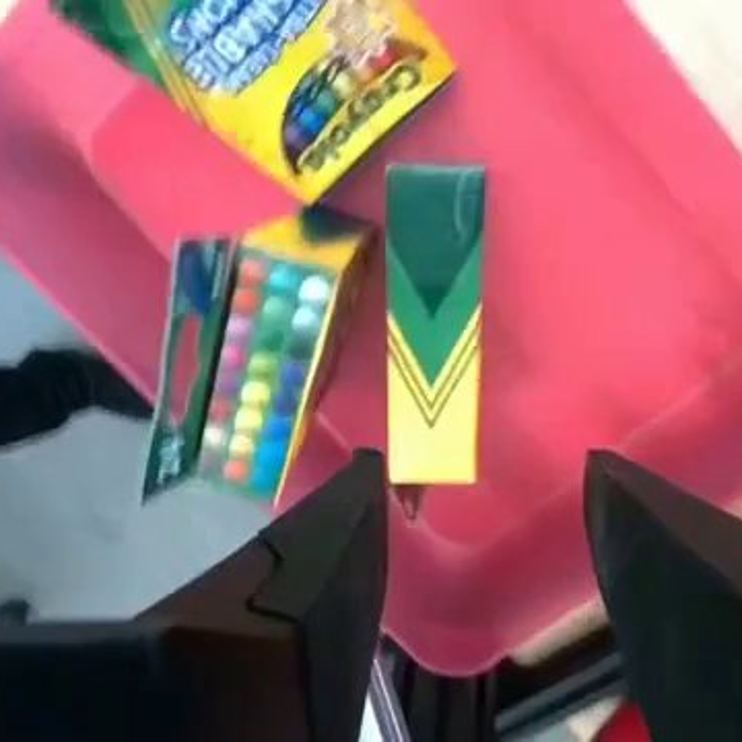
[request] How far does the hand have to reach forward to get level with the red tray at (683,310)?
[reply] 6.0 inches.
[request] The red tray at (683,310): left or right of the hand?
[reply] Right.
